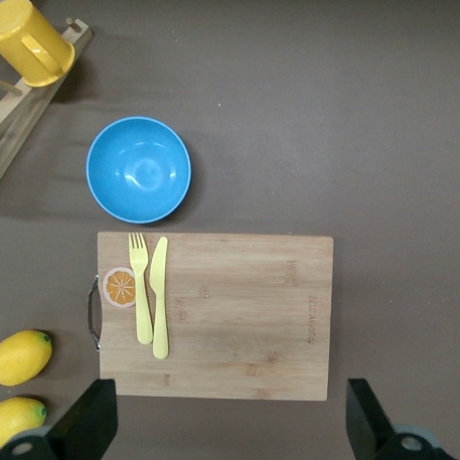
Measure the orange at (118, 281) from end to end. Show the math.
True span ≈ 5.6 cm
Edge pixels: (118, 267), (118, 306)
Apparent span = 306 − 267 = 39 px
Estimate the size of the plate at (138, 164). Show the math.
True span ≈ 13.7 cm
Edge pixels: (138, 117), (138, 222)
Apparent span = 222 − 117 = 105 px
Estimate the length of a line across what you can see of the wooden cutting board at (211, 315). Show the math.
True span ≈ 32.4 cm
Edge pixels: (102, 312), (329, 319)
Apparent span = √((329 − 102)² + (319 − 312)²) = 227 px
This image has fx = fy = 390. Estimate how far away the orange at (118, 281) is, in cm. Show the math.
Depth = focal length × true span / apparent span = 390 × 5.6 / 39 = 56.0 cm
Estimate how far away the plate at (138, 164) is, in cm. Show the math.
Depth = focal length × true span / apparent span = 390 × 13.7 / 105 = 50.9 cm
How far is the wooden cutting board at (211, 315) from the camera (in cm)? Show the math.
Depth = focal length × true span / apparent span = 390 × 32.4 / 227 = 55.7 cm
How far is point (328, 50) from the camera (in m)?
0.537
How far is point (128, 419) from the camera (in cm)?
58.0
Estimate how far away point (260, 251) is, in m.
0.546
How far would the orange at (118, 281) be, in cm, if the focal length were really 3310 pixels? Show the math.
Depth = focal length × true span / apparent span = 3310 × 5.6 / 39 = 475.3 cm
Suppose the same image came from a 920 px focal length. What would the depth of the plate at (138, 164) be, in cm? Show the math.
Depth = focal length × true span / apparent span = 920 × 13.7 / 105 = 120.0 cm
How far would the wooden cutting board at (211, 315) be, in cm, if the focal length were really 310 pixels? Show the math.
Depth = focal length × true span / apparent span = 310 × 32.4 / 227 = 44.2 cm
